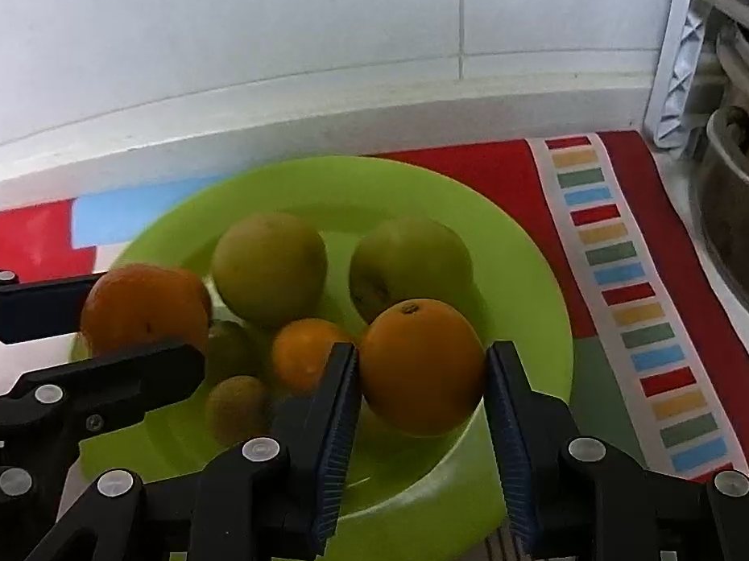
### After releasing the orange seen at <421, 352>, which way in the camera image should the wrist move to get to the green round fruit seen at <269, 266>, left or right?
left

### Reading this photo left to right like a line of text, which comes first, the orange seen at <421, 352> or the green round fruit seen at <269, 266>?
the green round fruit

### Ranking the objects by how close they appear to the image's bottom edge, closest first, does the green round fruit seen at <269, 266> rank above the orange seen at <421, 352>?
no

